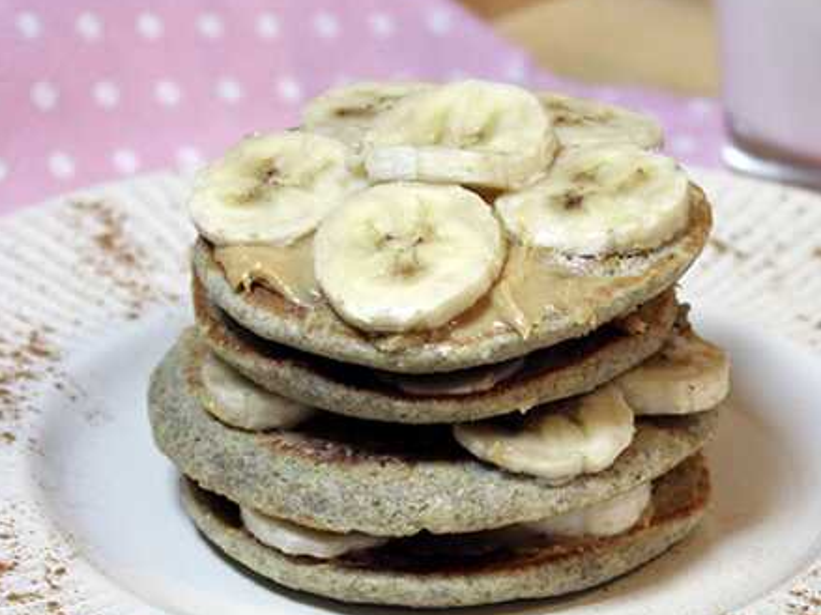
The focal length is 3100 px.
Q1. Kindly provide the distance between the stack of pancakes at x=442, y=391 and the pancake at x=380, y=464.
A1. 2.0 centimetres

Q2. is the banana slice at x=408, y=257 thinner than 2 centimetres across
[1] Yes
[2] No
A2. 2

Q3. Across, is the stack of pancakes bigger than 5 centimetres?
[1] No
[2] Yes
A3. 2

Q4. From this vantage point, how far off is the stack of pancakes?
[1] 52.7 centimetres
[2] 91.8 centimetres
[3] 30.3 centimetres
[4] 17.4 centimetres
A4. 1

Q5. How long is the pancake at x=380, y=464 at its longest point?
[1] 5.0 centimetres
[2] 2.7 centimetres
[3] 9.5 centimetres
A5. 3

